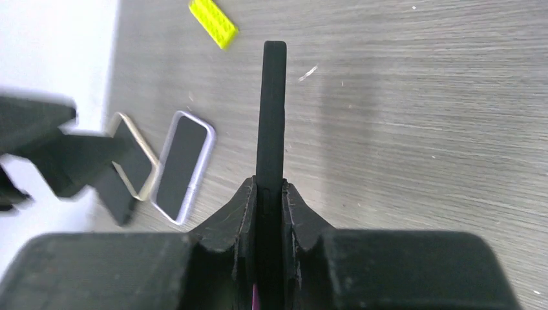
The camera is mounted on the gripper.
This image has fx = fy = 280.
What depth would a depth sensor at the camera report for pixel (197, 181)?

380 millimeters from the camera.

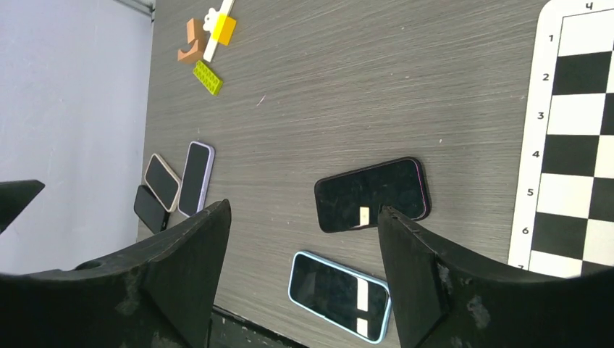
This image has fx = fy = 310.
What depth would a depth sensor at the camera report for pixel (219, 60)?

623 millimeters from the camera.

